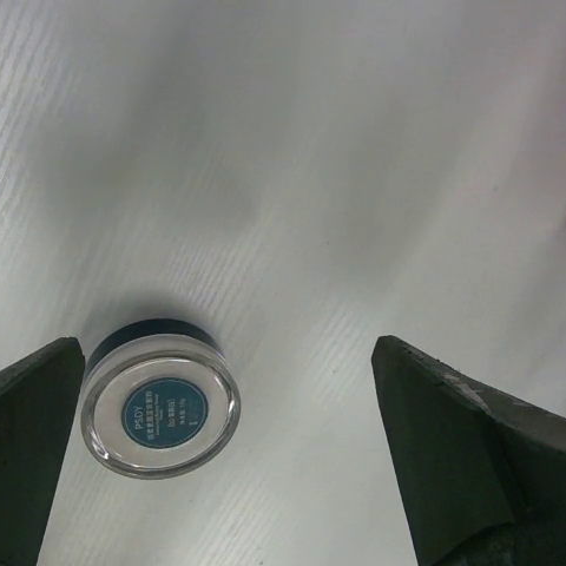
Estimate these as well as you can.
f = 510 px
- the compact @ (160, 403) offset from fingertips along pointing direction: 1 centimeter
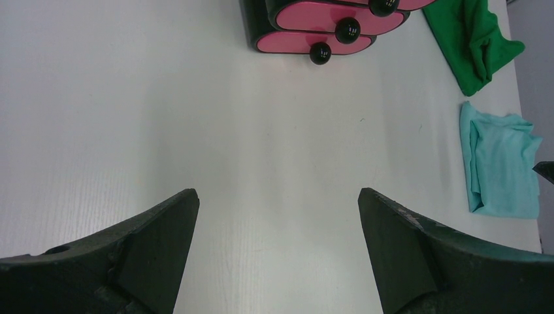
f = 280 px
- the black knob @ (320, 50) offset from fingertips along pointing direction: 27 centimeters
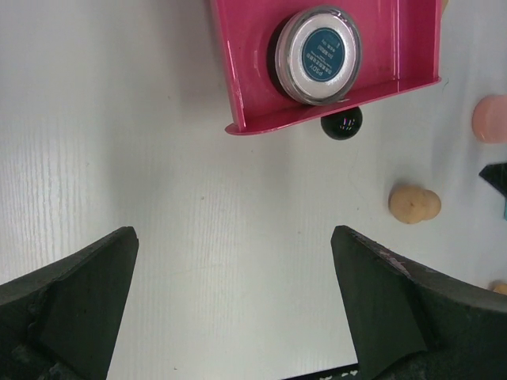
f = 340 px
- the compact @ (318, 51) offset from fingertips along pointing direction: 13 centimeters
